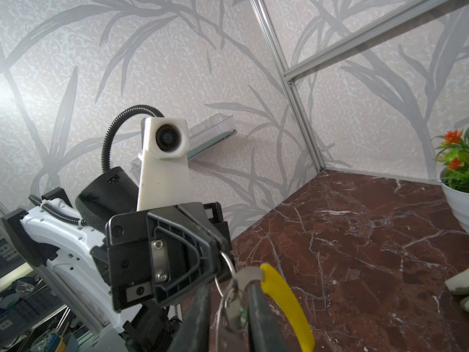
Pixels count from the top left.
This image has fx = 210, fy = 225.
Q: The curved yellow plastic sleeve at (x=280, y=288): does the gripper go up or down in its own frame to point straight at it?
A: down
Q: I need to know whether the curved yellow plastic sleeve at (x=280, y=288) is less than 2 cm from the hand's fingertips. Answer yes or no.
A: no
